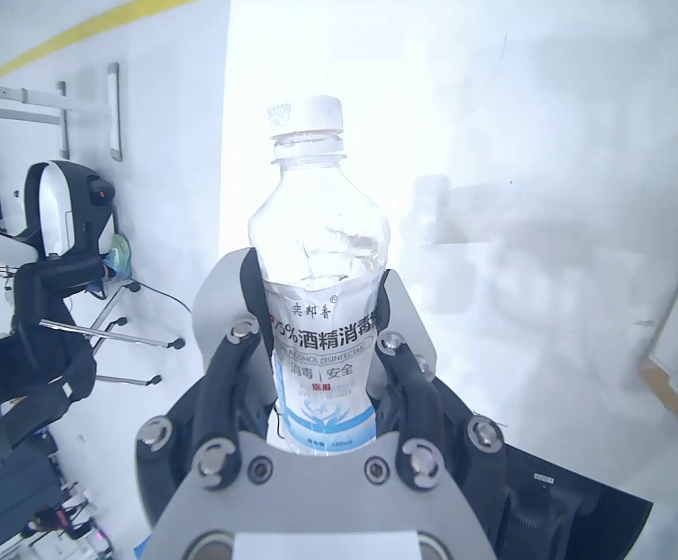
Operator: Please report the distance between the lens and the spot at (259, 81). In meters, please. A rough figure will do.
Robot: 0.28 m
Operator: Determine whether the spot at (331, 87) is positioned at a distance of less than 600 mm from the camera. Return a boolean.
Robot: true
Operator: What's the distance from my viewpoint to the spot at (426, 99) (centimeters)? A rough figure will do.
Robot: 23 cm
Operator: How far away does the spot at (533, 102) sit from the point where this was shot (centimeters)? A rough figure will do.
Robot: 20 cm
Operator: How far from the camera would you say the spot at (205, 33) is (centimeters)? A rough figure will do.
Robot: 98 cm
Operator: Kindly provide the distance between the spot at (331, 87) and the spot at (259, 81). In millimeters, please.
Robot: 90 mm
